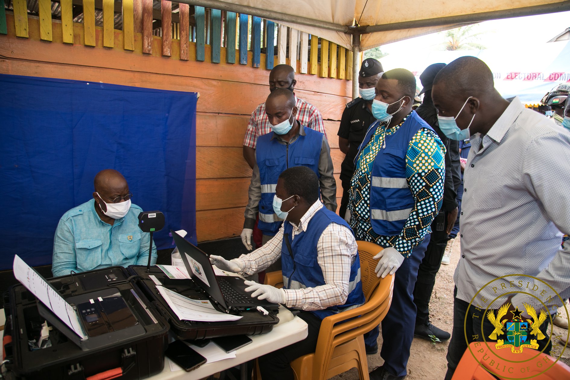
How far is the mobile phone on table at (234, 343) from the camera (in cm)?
136.9
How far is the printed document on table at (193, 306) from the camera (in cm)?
138.4
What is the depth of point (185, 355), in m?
1.279
